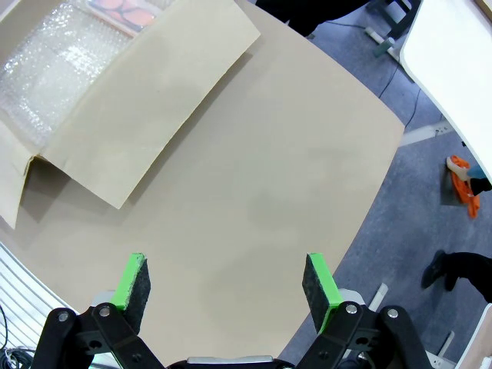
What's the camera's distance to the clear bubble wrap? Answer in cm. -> 34.8 cm
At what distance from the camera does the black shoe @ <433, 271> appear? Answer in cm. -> 150.9 cm
